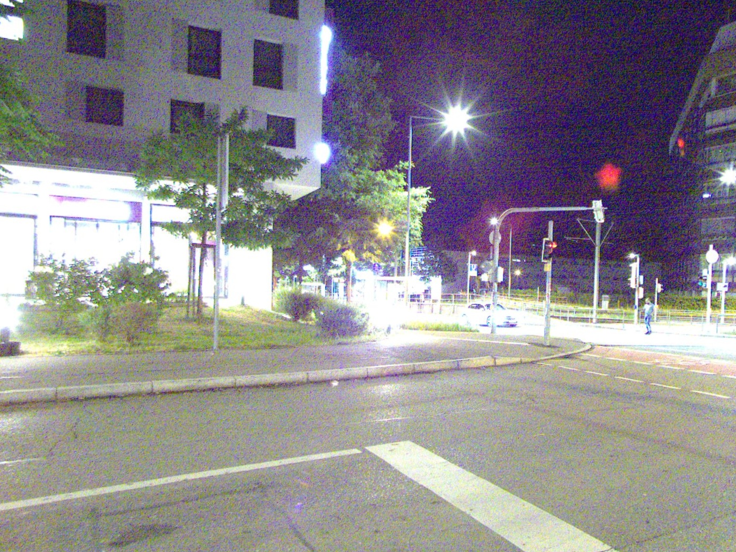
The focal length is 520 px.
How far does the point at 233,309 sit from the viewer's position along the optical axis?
649 inches

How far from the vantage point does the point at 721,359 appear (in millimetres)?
11781

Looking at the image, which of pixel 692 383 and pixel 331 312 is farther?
pixel 331 312

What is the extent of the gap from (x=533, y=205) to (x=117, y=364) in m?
19.3

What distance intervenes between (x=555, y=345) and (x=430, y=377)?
257 inches

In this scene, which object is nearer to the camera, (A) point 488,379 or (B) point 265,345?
(A) point 488,379

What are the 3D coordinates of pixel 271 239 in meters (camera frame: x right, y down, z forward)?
(-2.67, -0.97, 14.65)

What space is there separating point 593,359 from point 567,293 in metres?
63.1

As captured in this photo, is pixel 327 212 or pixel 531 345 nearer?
pixel 531 345

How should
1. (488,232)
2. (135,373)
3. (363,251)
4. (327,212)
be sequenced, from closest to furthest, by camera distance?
1. (135,373)
2. (488,232)
3. (363,251)
4. (327,212)

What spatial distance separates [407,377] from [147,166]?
953 cm

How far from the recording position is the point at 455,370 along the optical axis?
358 inches

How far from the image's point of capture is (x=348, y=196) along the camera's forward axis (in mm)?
31514

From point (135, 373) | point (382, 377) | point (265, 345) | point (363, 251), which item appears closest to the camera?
point (135, 373)

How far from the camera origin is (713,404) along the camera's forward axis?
681 centimetres

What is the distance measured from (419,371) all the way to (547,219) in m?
7.62

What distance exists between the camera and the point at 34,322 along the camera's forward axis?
11726 mm

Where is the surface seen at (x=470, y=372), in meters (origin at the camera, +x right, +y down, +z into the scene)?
(1.76, 1.60, 8.88)

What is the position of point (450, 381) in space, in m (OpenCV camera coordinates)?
(1.28, 1.56, 7.95)

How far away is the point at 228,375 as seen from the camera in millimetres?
7311

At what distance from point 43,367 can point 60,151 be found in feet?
46.4

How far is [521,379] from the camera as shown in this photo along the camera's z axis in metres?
8.49

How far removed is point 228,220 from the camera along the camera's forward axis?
13.3 m
